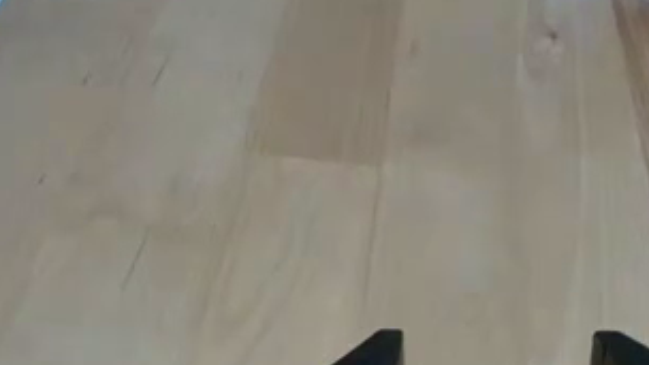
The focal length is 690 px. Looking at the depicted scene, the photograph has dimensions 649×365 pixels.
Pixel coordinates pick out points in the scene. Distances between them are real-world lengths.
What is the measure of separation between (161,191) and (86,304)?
44 mm

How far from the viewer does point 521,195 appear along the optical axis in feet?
0.748

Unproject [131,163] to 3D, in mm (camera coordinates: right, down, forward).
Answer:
(-61, -6, 236)

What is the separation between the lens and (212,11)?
0.958 feet

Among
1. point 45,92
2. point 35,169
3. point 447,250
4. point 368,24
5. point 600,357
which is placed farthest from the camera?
point 368,24

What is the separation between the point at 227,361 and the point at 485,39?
0.171 metres

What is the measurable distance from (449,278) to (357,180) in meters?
0.048

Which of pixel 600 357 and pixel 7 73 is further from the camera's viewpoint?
pixel 7 73

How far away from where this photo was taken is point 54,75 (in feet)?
0.866

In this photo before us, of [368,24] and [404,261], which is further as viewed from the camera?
[368,24]

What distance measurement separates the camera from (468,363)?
186 millimetres

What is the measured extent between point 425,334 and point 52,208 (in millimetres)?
119

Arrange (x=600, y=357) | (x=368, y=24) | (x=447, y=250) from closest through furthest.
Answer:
(x=600, y=357) → (x=447, y=250) → (x=368, y=24)

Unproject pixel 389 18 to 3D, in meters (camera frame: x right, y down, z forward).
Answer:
(0.028, -0.068, 0.293)

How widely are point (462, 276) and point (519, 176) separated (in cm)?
4.9

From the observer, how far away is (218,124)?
0.249 metres

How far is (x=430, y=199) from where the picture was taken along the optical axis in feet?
0.744

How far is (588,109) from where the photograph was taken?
258 mm

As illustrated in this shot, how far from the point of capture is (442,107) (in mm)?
257

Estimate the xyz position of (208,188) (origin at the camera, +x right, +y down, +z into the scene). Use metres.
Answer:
(-0.036, 0.002, 0.229)

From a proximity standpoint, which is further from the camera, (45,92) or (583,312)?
(45,92)

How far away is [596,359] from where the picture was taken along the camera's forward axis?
96 mm

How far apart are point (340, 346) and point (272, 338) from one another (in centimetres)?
1.9
